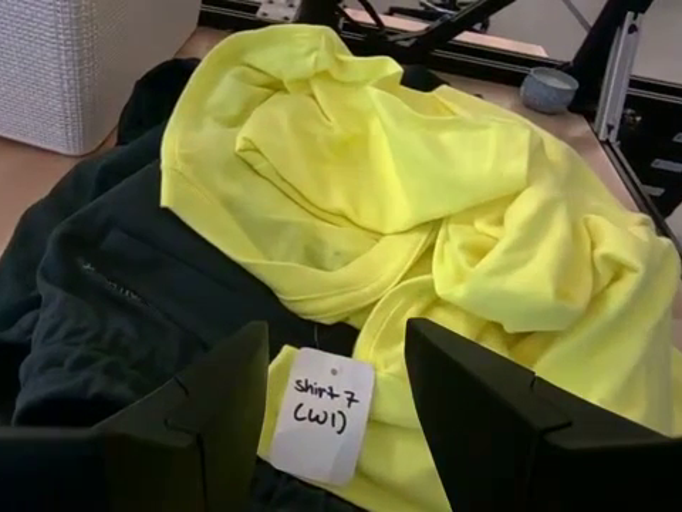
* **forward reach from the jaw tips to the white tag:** 2 inches.
